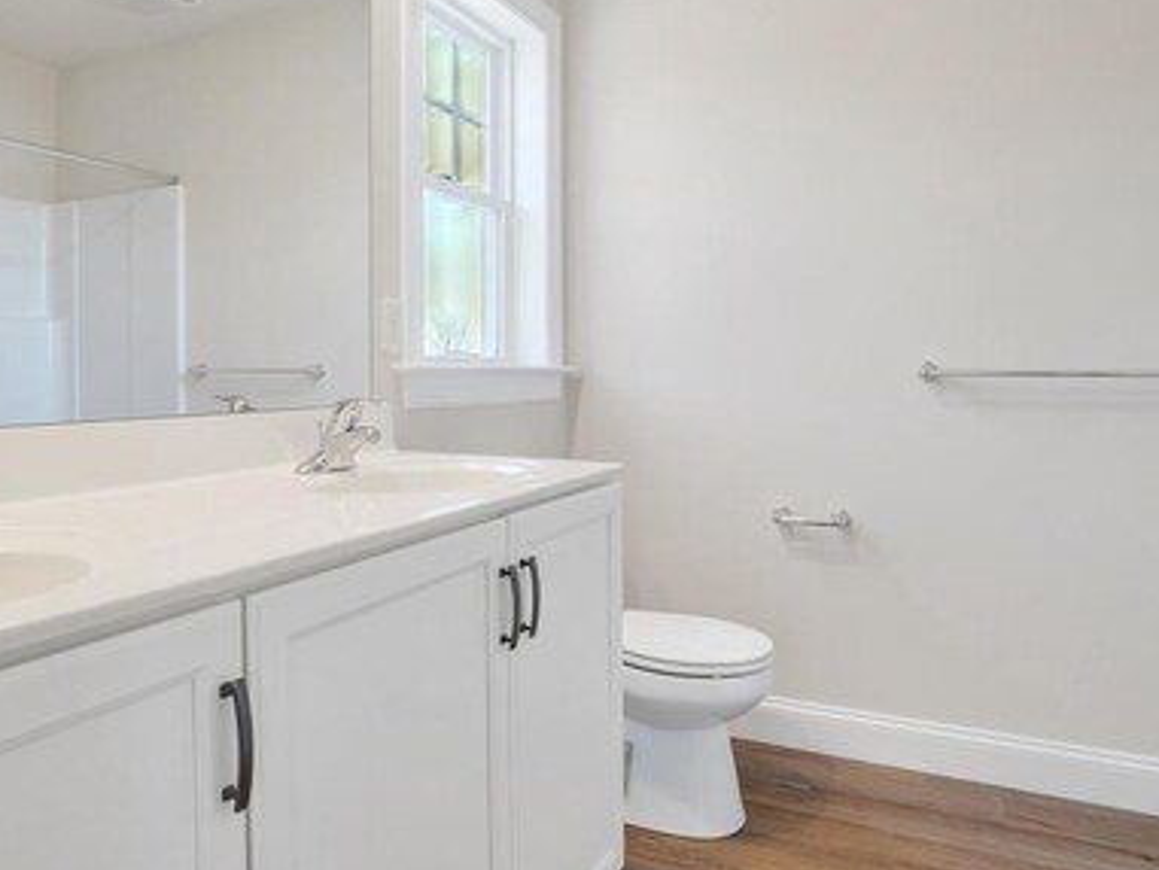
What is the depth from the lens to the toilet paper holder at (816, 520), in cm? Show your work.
Edges: (771, 518), (852, 521)
True size parallel to the image plane ≈ 22.0 cm
Size in the image = √((852 − 771)² + (521 − 518)²) = 81 px
Focal length ≈ 880 px
Depth = focal length × true size ÷ size in the image = 880 × 22.0 ÷ 81 = 239.0 cm
